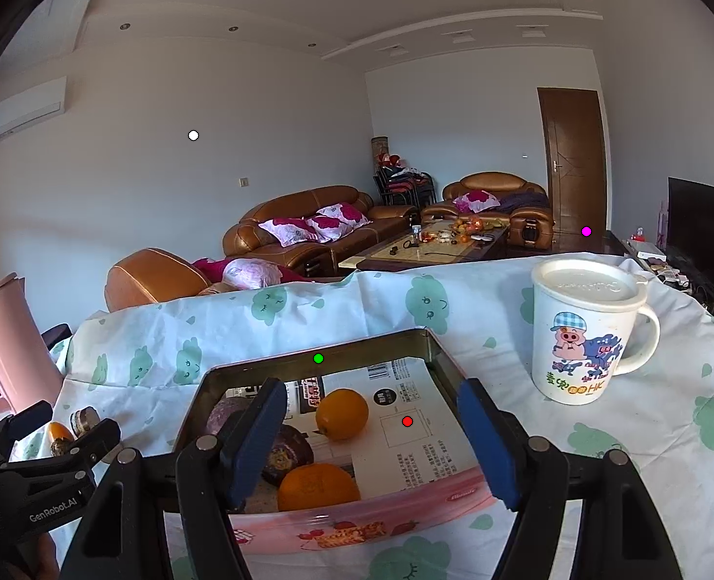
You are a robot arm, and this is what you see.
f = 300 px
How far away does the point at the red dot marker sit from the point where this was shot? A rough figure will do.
0.2 m
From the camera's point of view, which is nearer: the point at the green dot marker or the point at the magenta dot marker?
the point at the green dot marker
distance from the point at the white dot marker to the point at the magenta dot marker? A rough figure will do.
4.8 m
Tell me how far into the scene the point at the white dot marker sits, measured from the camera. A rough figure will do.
2.2 m
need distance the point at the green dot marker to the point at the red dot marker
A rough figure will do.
0.1 m
